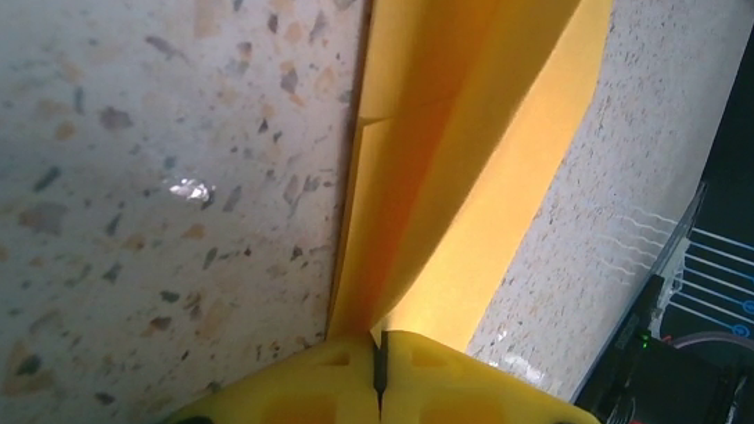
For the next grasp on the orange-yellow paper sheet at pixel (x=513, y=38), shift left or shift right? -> Right, as far as I can tell.
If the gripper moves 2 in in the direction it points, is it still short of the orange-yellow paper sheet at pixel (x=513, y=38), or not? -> no
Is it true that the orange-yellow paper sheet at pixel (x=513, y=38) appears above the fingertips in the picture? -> Yes.
